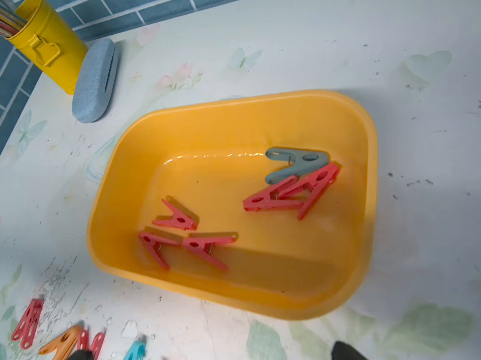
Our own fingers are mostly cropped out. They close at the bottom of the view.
Input: Please estimate how far the red clothespin seen at (25, 330) lies ahead of the gripper tips along its pointing axis.
A: 10.0 inches
B: 6.3 inches
Output: B: 6.3 inches
Input: If the hand keeps moving straight where it points, how far until the fingertips are level with the orange clothespin seen at (62, 343)?
A: 24.1 inches
B: 5.1 inches
C: 52.4 inches
D: 11.1 inches
Output: B: 5.1 inches
Input: what's the side-to-side gap from the fingers to the red clothespin seen at (25, 330)
A: 9.3 inches left
B: 9.3 inches right
Output: A: 9.3 inches left
